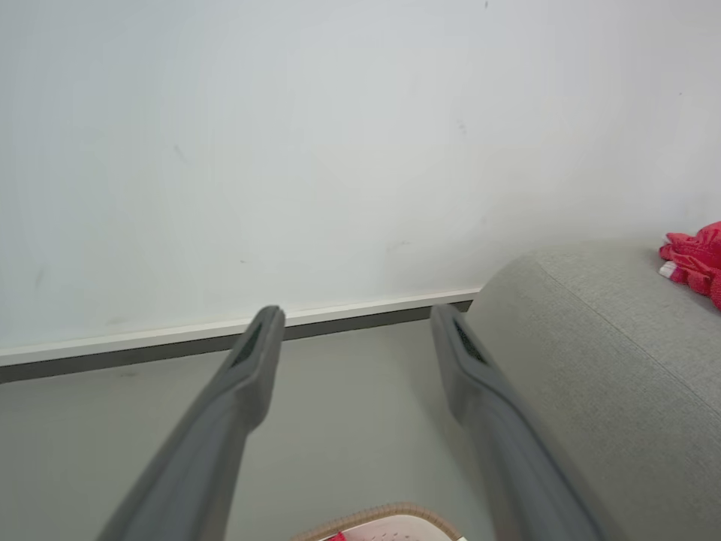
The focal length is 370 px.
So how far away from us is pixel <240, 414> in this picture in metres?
0.078 m.

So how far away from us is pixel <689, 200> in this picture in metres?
1.019 m.

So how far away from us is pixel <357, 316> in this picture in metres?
0.772 m.

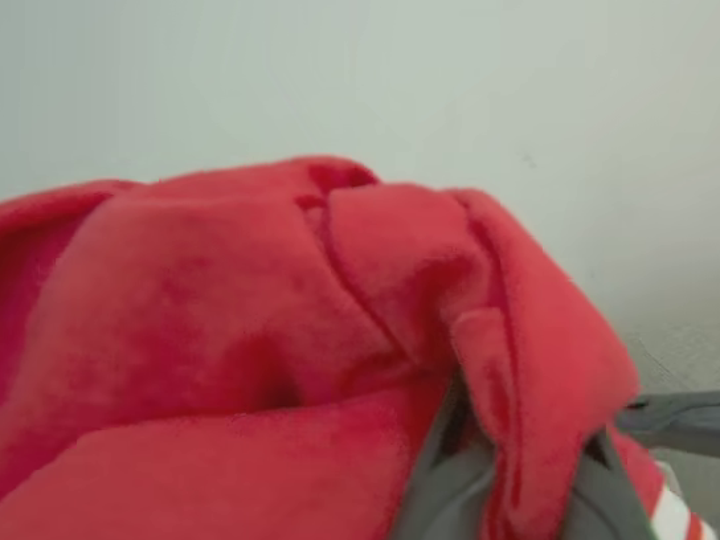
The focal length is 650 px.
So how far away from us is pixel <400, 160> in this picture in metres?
0.694 m.

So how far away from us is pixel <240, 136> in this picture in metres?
0.635 m.

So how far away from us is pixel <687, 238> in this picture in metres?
0.881 m.

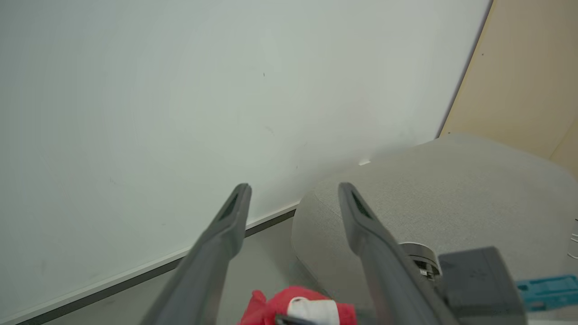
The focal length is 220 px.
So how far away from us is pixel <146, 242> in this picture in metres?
0.621 m.

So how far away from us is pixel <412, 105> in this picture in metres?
1.158 m.

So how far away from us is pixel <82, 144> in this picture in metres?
0.444 m.

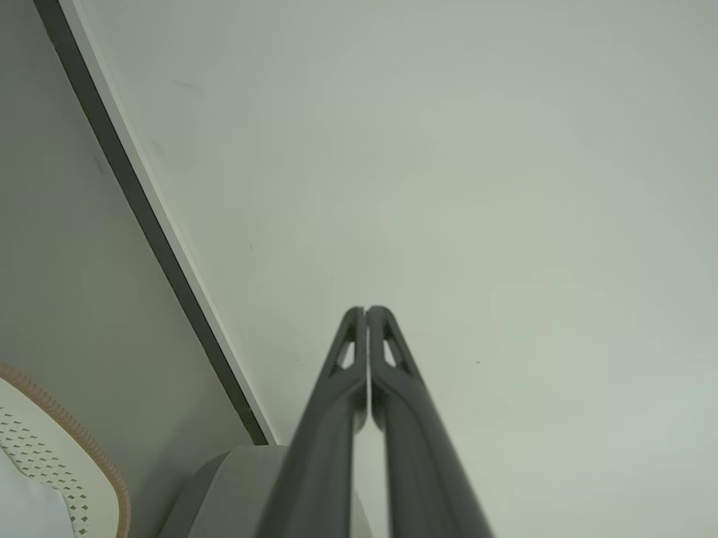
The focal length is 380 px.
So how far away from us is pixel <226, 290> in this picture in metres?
0.763 m.

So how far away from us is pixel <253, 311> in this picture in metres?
0.781 m.

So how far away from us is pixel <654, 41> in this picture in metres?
0.506 m.

